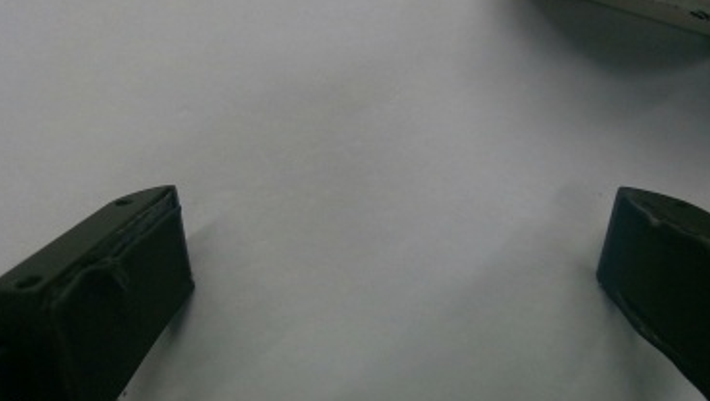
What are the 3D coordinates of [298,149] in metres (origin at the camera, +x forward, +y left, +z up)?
(0.110, 0.015, 0.013)

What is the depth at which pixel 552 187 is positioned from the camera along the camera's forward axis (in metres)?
0.105

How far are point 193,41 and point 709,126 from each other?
0.148 meters

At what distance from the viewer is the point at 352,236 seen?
3.95 inches

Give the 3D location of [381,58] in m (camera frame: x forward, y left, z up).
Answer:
(0.123, -0.008, 0.041)

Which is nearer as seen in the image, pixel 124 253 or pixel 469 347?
pixel 124 253

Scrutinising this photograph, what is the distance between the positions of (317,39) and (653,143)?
98 millimetres

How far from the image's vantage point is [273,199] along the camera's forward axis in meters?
0.104

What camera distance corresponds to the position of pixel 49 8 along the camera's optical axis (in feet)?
0.431

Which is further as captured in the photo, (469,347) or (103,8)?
(103,8)

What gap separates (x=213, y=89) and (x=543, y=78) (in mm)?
94

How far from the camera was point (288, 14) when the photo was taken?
13.0 cm

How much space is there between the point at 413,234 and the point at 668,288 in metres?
0.051

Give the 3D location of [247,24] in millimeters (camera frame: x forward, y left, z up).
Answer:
(128, 32, 53)

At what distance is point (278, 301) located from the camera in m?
0.094

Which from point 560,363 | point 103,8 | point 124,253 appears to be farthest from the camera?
point 103,8

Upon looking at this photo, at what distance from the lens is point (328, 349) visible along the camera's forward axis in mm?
90

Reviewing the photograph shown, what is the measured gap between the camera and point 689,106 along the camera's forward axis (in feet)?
0.377

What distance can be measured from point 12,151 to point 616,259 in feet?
0.477

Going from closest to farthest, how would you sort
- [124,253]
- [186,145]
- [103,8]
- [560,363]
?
[124,253]
[560,363]
[186,145]
[103,8]

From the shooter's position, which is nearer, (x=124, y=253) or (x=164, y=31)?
(x=124, y=253)

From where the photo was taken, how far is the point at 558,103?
0.380 feet

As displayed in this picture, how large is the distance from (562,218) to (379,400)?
0.061m
